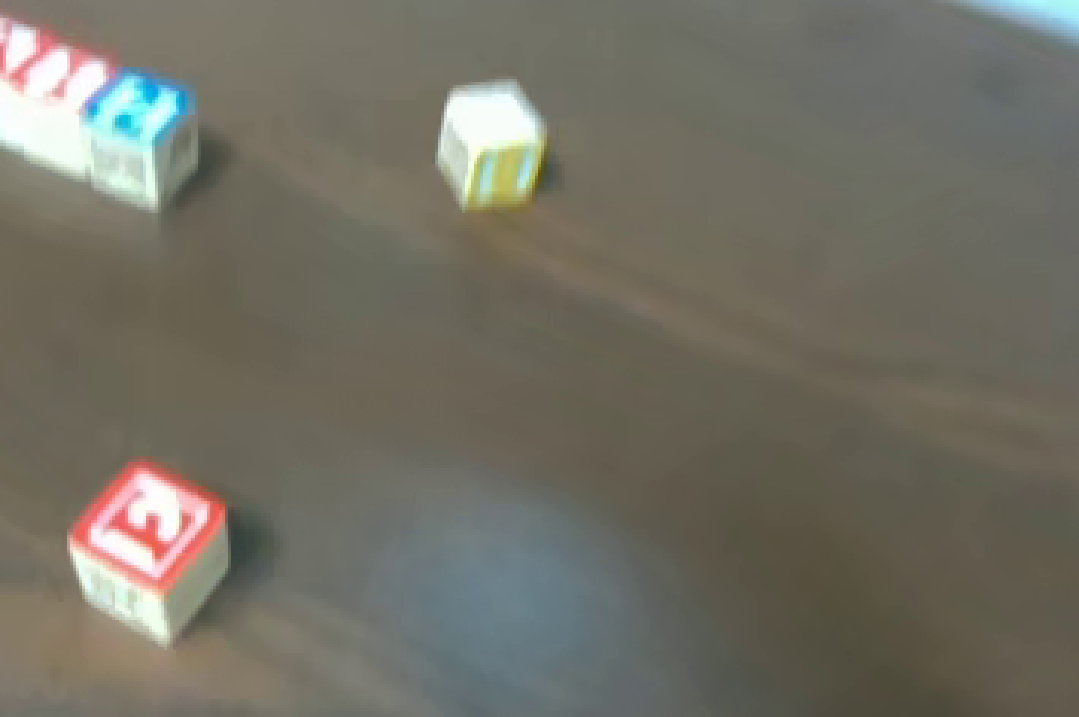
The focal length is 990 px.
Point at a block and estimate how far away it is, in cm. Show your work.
Location: (147, 539)
Endpoints: (109, 611), (191, 487)
Size in pixels = √((191 - 109)² + (611 - 487)²) = 149 px
Real size ≈ 4.0 cm
Depth = focal length × real size / size in pixels = 990 × 4.0 / 149 = 26.6 cm
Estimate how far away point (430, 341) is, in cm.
34.6
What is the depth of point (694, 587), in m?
0.305
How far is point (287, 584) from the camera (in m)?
0.285
